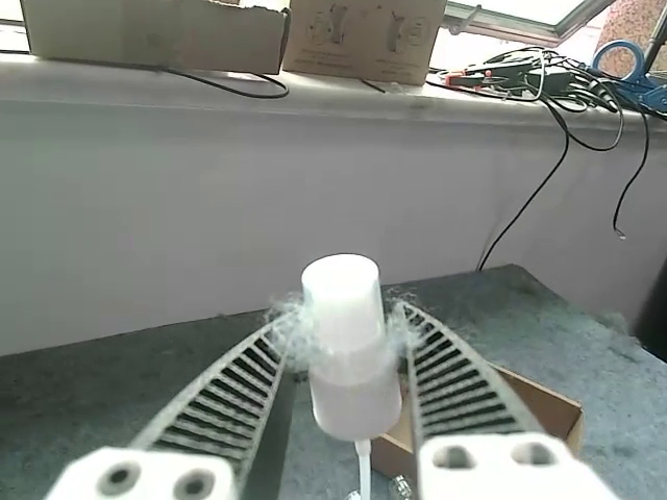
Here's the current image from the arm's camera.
Input: Which one is more in the foreground, the spot at (299, 430) or the spot at (622, 301)?
Output: The spot at (299, 430).
Input: How far away from the viewer does the spot at (490, 300) sit? Answer in mm.
Output: 697mm.
Input: Depth reading at the spot at (378, 416)? Answer in mm.
Output: 121mm.
Input: When you look at this picture and think about how far things are from the camera, which would you say is nearer, the spot at (178, 474) or the spot at (490, 156)?
Output: The spot at (178, 474).
Input: What depth does the camera see the spot at (371, 309) at? Answer in mm.
Output: 112mm.
